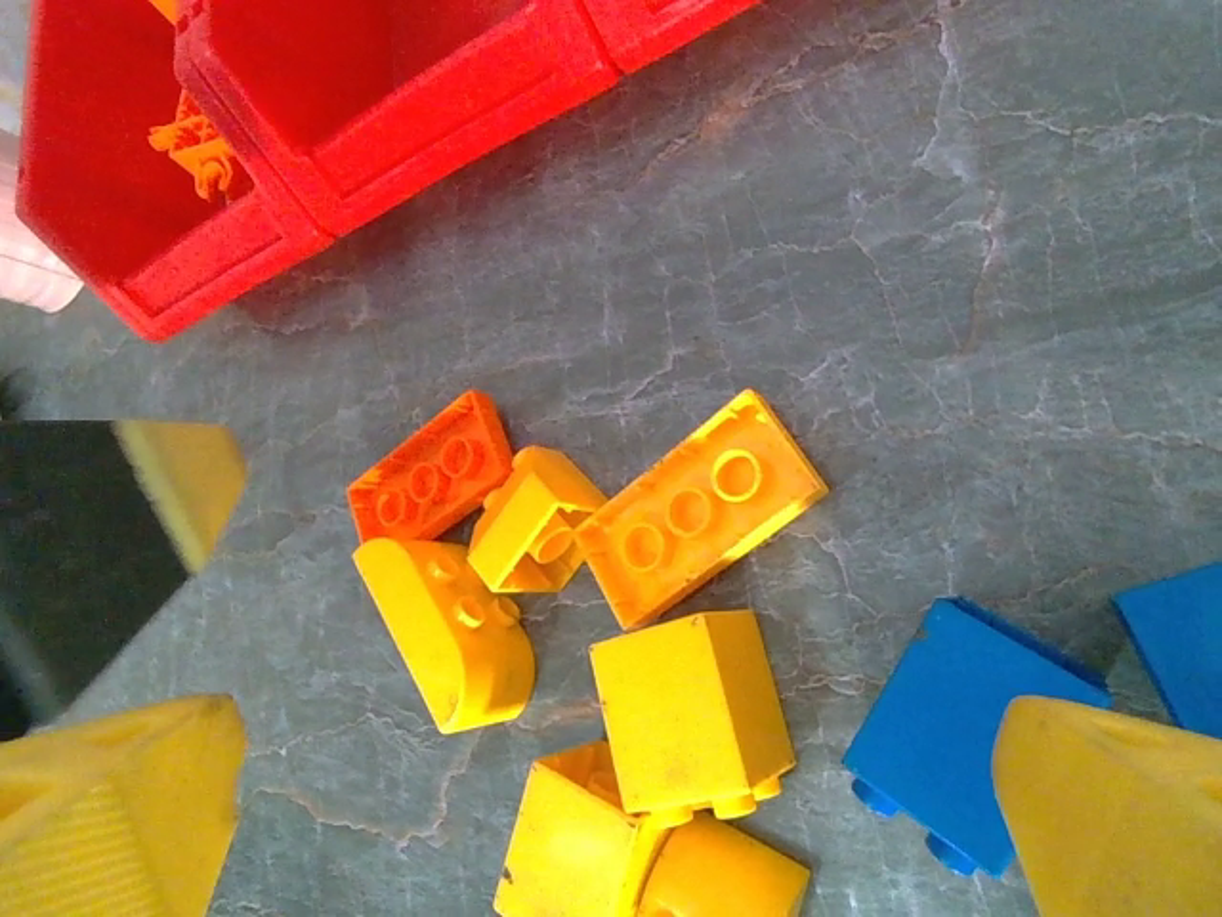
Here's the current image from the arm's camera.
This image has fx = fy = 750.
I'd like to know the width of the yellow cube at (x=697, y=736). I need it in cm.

4.2 cm

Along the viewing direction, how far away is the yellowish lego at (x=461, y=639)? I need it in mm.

204 mm

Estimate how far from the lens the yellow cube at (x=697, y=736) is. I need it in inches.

6.4 in

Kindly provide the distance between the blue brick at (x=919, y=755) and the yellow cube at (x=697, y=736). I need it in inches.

1.8 in

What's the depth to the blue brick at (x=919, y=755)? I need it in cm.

13.9 cm

